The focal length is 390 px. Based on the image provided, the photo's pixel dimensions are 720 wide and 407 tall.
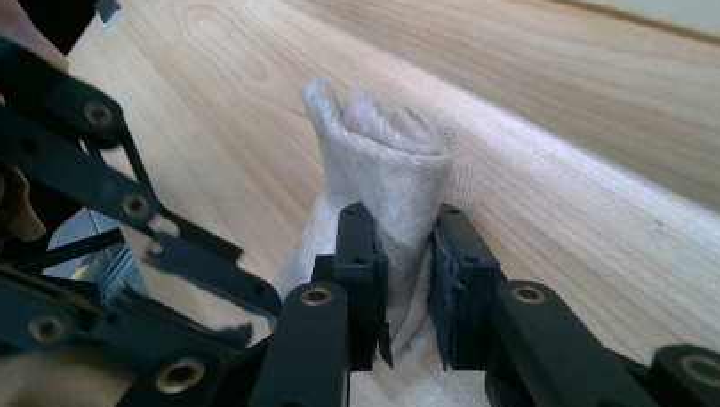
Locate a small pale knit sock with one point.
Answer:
(390, 171)

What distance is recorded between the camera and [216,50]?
0.801ft

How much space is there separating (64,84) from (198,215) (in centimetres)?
12.3

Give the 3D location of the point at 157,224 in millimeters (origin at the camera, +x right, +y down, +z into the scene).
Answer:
(-52, 5, 100)

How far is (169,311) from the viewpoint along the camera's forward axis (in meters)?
0.093

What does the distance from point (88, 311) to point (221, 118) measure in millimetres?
152

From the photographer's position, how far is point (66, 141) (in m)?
0.085

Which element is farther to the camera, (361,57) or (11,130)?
(361,57)

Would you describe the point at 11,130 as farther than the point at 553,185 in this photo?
No

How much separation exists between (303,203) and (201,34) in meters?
0.165

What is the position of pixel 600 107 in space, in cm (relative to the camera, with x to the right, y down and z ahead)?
(7.6, -3.1, 12.1)

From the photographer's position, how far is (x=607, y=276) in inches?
4.18

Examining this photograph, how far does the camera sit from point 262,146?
19.3 cm

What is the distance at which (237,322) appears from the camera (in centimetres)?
16.6

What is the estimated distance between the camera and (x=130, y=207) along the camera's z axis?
0.091m

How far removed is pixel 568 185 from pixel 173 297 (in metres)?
0.180

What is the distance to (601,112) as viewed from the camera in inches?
4.75

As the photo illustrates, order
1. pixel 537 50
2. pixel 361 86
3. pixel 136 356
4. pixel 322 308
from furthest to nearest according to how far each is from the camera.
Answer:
1. pixel 361 86
2. pixel 537 50
3. pixel 136 356
4. pixel 322 308
